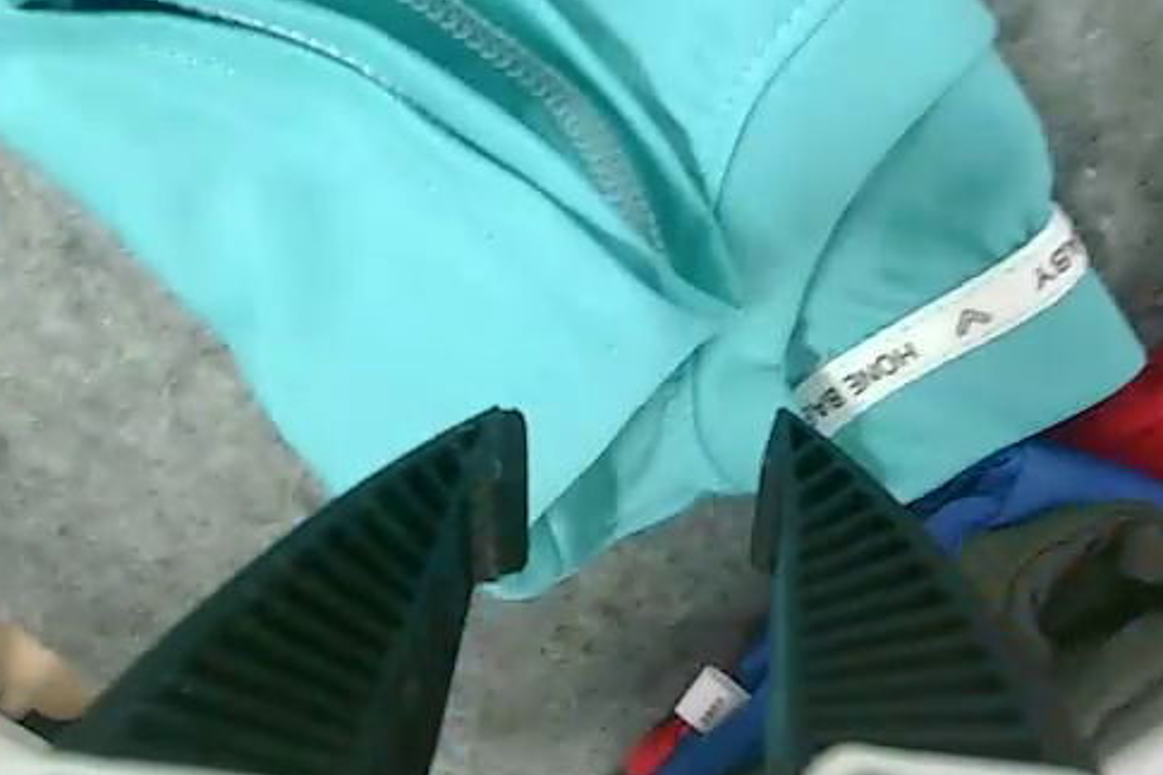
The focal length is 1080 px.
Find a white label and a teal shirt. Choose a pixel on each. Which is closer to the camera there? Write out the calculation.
White label: at (714, 697), depth ≈ 21.3 cm
Teal shirt: at (539, 65), depth ≈ 17.0 cm
Compare the depths: 17.0 < 21.3
Closer: teal shirt
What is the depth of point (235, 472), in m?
0.219
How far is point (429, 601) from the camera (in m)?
0.100
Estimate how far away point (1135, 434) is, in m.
0.178
